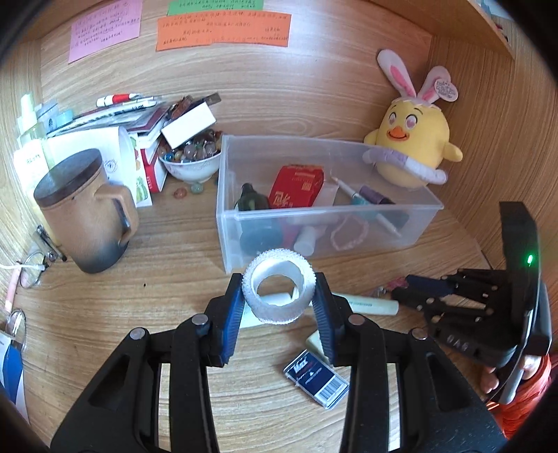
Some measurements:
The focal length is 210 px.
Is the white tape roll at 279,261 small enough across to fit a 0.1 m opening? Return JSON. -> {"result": true}
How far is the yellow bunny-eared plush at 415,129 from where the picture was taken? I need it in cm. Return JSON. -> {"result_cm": 28.0}
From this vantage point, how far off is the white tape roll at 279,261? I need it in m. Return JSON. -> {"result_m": 0.126}
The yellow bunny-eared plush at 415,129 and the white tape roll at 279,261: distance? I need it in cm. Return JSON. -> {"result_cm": 33.1}
